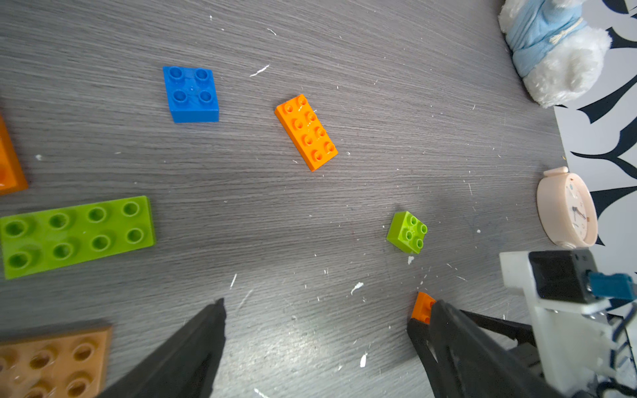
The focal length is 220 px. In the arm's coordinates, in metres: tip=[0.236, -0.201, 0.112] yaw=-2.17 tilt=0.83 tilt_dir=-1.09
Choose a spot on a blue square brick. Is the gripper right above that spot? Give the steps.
Blue square brick: pixel (193, 104)
Going straight down, the gripper lands at: (269, 286)
Gap right in the image ≈ -0.066 m
Gap up in the image ≈ 0.123 m
Image right, in the arm's axes = (cos(yaw), sin(yaw)) = (cos(-2.17), sin(-2.17)) = (-0.564, -0.826)
Image up, in the arm's axes = (-sin(yaw), cos(yaw)) = (0.826, -0.564)
Move = gap right * image right + gap up * image up = -0.066 * (-0.564, -0.826) + 0.123 * (0.826, -0.564) = (0.139, -0.015) m
New position = tip + move = (0.236, -0.201) + (0.139, -0.015) = (0.375, -0.216) m
Distance to move = sqrt(0.139^2 + (-0.015)^2) = 0.140 m
Lined up (within 0.02 m)? 0.140 >= 0.02, so no
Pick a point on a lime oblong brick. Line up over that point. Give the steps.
Lime oblong brick: pixel (85, 239)
Going straight down, the gripper lands at: (269, 286)
Gap right in the image ≈ -0.112 m
Gap up in the image ≈ 0.033 m
Image right, in the arm's axes = (cos(yaw), sin(yaw)) = (cos(-2.17), sin(-2.17)) = (-0.564, -0.826)
Image up, in the arm's axes = (-sin(yaw), cos(yaw)) = (0.826, -0.564)
Move = gap right * image right + gap up * image up = -0.112 * (-0.564, -0.826) + 0.033 * (0.826, -0.564) = (0.090, 0.074) m
New position = tip + move = (0.236, -0.201) + (0.090, 0.074) = (0.326, -0.127) m
Distance to move = sqrt(0.090^2 + 0.074^2) = 0.117 m
Lined up before moving (within 0.02 m)? 0.117 >= 0.02, so no
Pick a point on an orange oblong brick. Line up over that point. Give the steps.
Orange oblong brick: pixel (421, 304)
Going straight down, the gripper lands at: (269, 286)
Gap right in the image ≈ 0.161 m
Gap up in the image ≈ -0.028 m
Image right, in the arm's axes = (cos(yaw), sin(yaw)) = (cos(-2.17), sin(-2.17)) = (-0.564, -0.826)
Image up, in the arm's axes = (-sin(yaw), cos(yaw)) = (0.826, -0.564)
Move = gap right * image right + gap up * image up = 0.161 * (-0.564, -0.826) + (-0.028) * (0.826, -0.564) = (-0.114, -0.117) m
New position = tip + move = (0.236, -0.201) + (-0.114, -0.117) = (0.122, -0.318) m
Distance to move = sqrt((-0.114)^2 + (-0.117)^2) = 0.163 m
Lined up before moving (within 0.02 m)? 0.163 >= 0.02, so no
